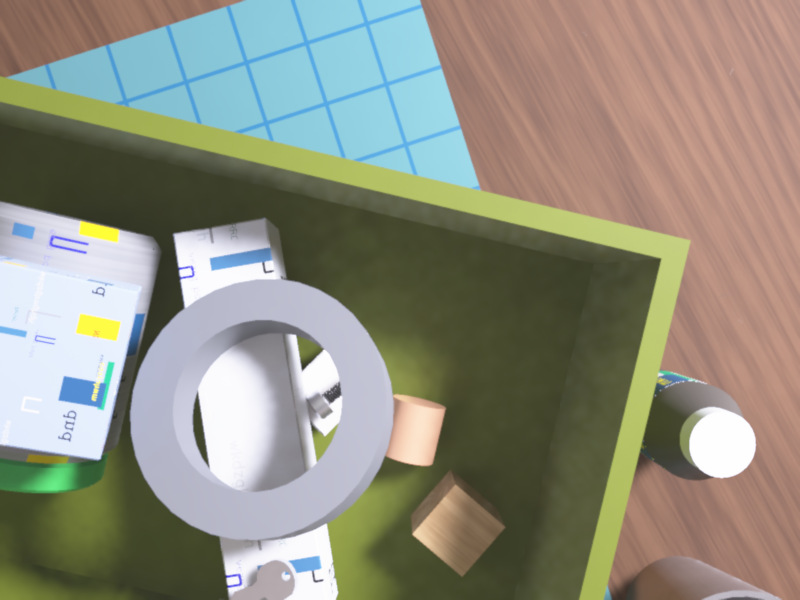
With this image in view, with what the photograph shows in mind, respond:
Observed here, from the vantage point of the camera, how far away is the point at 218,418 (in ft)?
1.31

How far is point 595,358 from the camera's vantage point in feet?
1.38

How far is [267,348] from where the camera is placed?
400 millimetres

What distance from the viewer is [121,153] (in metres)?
0.46

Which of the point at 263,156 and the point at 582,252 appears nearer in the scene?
the point at 263,156

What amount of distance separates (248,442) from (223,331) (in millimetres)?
59

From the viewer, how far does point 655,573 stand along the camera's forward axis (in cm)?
45.9

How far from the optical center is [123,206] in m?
0.47

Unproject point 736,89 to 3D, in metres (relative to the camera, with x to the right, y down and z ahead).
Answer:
(0.193, -0.121, 0.473)

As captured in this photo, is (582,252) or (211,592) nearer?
(582,252)

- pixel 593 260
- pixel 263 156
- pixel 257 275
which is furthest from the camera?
pixel 593 260

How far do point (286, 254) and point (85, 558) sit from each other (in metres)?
0.21

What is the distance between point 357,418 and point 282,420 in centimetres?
5.8

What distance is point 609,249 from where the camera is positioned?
36.6 centimetres

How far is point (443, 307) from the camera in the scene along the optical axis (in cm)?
46.9

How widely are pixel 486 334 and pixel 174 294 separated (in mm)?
178

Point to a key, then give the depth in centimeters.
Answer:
(270, 582), 38.4 centimeters

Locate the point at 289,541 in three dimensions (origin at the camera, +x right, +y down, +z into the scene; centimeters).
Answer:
(-5.3, 11.5, 39.3)
